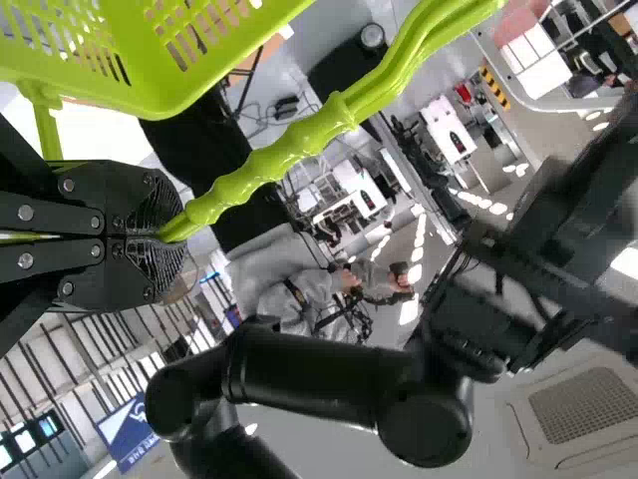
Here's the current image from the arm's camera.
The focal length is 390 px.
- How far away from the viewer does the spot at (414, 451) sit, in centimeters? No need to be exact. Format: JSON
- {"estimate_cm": 36}
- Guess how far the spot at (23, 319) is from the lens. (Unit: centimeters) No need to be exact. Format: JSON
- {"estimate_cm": 14}
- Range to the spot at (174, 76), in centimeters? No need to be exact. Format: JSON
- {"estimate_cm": 38}
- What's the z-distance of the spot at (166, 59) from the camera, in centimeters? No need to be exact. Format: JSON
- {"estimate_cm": 38}
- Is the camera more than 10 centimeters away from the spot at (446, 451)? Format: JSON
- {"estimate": true}
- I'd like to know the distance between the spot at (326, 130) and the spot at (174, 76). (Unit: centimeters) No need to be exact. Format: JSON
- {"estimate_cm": 28}
